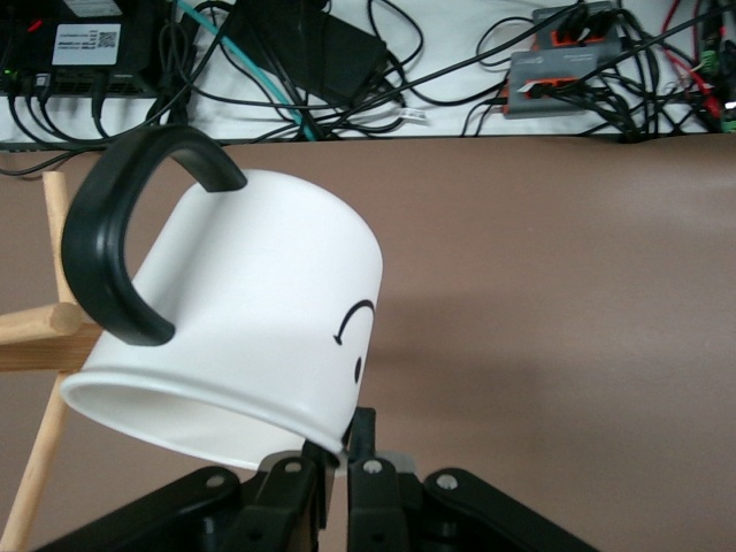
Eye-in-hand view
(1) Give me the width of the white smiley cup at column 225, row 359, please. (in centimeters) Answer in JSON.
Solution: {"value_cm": 9.2}
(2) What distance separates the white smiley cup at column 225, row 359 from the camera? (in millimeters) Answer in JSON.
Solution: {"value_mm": 120}
